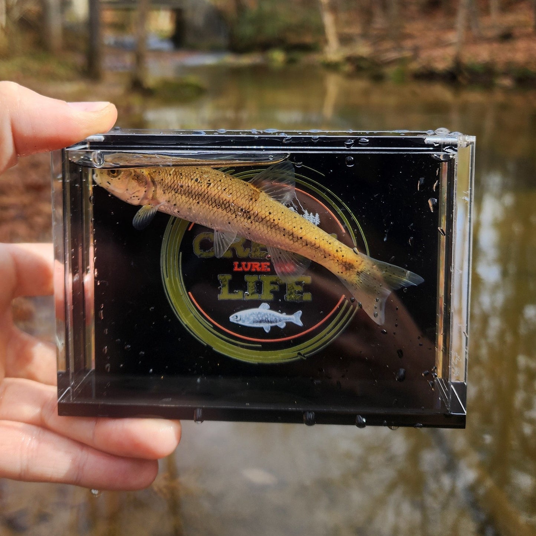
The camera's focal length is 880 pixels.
The distance separating the clear acrylic box at 255,292 and the fish at 256,222 is roughly 27 millimetres.
From the lens, the clear acrylic box at 255,292 is about 316 millimetres away.
Measured point to point, pixel 313,385 and pixel 334,171 are 77 millimetres apart.
